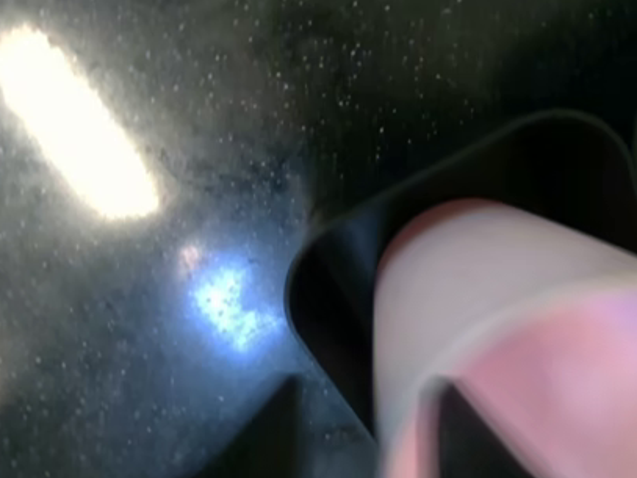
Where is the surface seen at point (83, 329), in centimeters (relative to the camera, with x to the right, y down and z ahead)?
(-7.4, 2.9, 16.3)

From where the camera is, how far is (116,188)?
0.492ft

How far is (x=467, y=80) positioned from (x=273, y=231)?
7.3 centimetres

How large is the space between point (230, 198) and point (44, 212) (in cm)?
5.3

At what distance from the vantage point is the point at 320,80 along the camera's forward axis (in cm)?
14.5

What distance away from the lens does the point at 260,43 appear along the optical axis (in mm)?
141

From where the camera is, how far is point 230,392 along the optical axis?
17.4 cm

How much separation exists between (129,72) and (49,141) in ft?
0.10

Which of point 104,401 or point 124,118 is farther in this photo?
point 104,401

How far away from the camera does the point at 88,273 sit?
0.515 ft

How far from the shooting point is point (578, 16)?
14.5cm

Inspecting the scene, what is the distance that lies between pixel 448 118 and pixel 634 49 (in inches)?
2.39

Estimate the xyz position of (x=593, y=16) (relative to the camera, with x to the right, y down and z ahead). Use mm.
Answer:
(81, -65, 146)

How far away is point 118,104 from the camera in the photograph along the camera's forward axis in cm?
14.3

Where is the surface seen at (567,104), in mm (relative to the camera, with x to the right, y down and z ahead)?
(77, -42, 154)

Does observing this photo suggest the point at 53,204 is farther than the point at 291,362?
No

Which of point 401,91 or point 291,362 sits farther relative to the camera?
point 291,362

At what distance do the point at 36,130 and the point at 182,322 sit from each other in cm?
6.9

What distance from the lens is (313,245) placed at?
15.8 centimetres

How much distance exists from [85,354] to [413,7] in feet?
0.48

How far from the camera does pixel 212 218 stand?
6.11 inches
